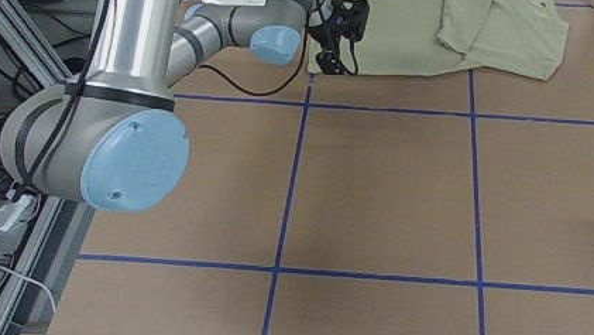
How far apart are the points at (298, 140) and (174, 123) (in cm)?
61.1
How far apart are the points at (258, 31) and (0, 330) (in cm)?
152.0
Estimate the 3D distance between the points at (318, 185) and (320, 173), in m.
0.03
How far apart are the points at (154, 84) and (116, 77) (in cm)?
4.0
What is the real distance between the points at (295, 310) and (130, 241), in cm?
37.3
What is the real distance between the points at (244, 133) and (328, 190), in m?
0.25
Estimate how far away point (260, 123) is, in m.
1.22
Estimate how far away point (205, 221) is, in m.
1.08
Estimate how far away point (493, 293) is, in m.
1.00
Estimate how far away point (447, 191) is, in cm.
112.3
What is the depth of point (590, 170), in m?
1.16
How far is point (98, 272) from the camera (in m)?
1.02
